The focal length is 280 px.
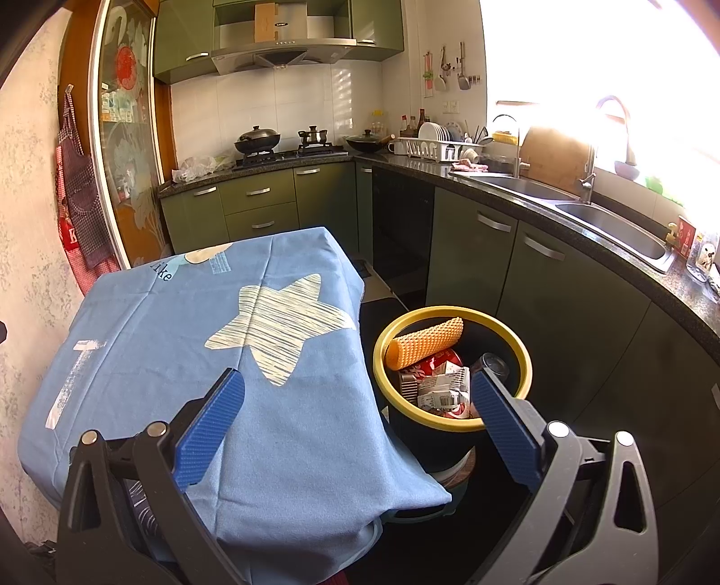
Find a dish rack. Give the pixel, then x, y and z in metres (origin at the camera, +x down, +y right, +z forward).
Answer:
[439,146], at (-0.717, 0.401, 1.160)

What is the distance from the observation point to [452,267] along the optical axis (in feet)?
3.122

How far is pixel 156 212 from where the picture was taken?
51.01 inches

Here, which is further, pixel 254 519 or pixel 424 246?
pixel 424 246

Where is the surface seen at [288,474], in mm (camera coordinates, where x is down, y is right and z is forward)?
(154, -58, 195)

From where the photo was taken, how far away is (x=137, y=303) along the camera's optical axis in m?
0.419

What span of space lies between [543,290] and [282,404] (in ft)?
2.101

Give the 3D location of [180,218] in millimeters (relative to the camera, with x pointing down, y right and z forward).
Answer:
(-476, -1098, 1422)

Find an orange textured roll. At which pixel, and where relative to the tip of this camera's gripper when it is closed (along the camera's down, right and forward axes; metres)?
[425, 344], offset (0.037, 0.100, 0.263)

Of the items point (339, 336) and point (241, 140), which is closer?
point (339, 336)

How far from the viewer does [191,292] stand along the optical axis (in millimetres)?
446

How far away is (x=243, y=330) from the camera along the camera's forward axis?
358mm

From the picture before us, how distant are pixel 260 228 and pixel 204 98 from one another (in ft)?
3.920

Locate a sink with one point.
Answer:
(617, 225)

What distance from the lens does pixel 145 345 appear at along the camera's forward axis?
32.9 cm

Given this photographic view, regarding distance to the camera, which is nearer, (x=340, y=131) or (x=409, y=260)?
(x=409, y=260)

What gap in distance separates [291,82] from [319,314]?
6.911 ft

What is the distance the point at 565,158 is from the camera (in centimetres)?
77.9

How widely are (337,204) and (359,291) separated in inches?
50.99

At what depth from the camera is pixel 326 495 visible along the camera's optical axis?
0.180 m
